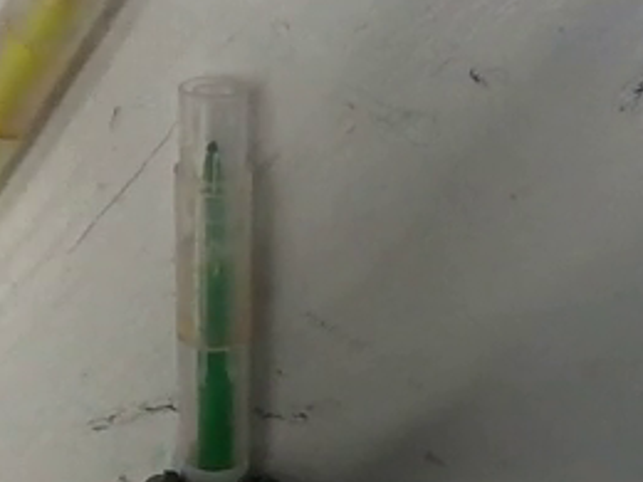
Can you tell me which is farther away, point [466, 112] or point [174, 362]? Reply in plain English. Point [174, 362], I'd say.
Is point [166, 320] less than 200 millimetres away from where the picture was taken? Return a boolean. True
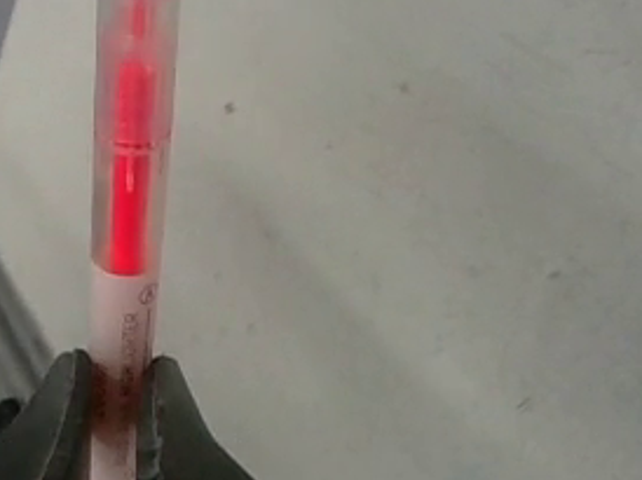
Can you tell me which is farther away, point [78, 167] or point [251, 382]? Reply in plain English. Point [78, 167], I'd say.
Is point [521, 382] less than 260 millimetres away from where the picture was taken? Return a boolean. False
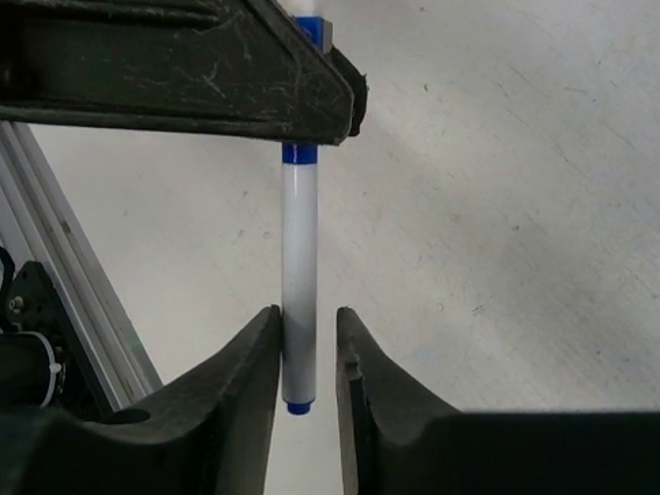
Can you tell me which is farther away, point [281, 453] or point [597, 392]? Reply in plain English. Point [281, 453], I'd say.
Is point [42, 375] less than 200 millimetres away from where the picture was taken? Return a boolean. False
